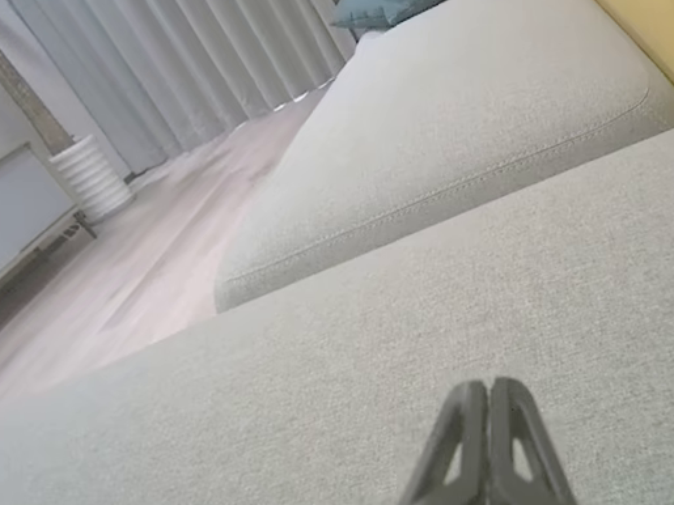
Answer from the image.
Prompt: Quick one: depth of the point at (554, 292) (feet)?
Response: 1.0

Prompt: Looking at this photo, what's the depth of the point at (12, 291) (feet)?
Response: 10.8

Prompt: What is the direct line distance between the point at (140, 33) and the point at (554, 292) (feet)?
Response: 13.5

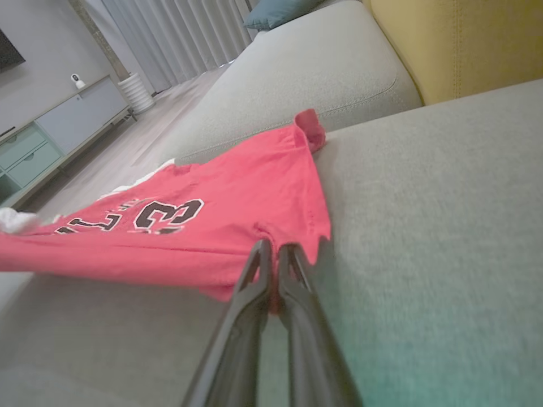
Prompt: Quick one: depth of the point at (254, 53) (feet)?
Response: 3.4

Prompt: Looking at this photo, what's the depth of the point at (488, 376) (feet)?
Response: 0.3

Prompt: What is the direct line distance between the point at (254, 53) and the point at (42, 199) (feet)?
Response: 6.9

